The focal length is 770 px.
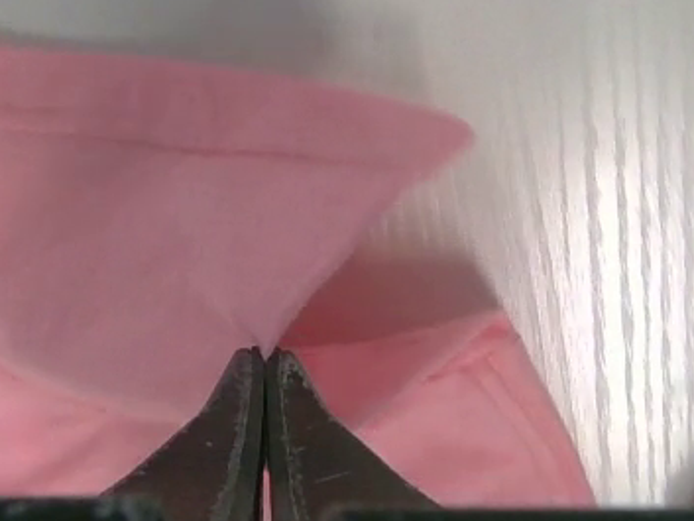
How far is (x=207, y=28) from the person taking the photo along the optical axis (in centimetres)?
21.4

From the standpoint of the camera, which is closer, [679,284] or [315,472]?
[315,472]

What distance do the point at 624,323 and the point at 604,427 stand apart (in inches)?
1.30

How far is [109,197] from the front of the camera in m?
0.229

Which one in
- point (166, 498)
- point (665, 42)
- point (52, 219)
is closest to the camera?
point (166, 498)

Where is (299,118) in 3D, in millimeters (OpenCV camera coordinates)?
(-14, -40, 217)

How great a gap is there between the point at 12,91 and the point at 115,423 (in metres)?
0.110

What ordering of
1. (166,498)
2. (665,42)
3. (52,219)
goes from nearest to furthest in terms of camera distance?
(166,498)
(665,42)
(52,219)

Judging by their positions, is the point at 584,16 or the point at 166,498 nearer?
the point at 166,498

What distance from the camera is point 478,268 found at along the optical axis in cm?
22.4

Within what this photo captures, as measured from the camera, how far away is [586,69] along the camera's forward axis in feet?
0.681

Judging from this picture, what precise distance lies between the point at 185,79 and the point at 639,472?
0.177 metres

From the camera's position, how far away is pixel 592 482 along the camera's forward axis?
0.238m

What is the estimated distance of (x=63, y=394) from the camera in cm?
24.6

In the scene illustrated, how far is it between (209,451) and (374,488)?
0.022m

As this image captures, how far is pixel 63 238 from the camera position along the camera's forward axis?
0.233 m

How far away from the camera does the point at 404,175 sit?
0.219 m

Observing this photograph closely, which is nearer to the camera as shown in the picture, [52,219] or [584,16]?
[584,16]

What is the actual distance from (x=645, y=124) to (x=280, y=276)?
0.107 m

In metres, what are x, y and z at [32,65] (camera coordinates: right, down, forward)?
(-0.093, -0.057, 0.220)

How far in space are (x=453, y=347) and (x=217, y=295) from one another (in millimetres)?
72

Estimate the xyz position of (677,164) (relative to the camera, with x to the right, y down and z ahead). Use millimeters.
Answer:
(87, -25, 212)

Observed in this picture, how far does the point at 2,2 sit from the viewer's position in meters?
0.217
